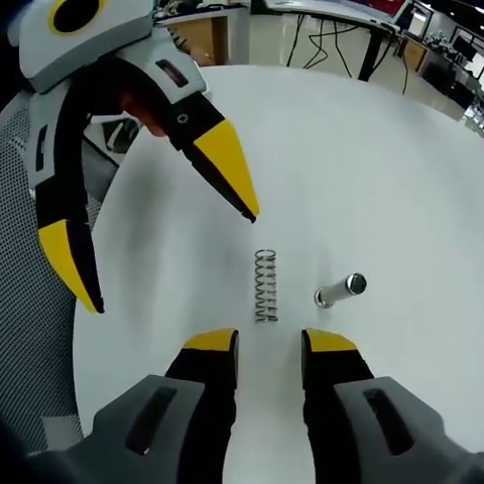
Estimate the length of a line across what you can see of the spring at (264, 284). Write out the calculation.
Real size ≈ 5.5 cm
Edges: (264, 249), (266, 321)
Size in pixels = √((266 - 264)² + (321 - 249)²) = 72 px
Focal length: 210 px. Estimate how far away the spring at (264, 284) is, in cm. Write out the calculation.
Distance = focal length × real size / size in pixels = 210 × 5.5 / 72 = 16.0 cm
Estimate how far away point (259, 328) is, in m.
0.14
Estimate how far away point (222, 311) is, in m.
0.15
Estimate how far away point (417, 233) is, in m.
0.18
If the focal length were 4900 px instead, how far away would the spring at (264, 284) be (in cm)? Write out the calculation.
Distance = focal length × real size / size in pixels = 4900 × 5.5 / 72 = 374.3 cm
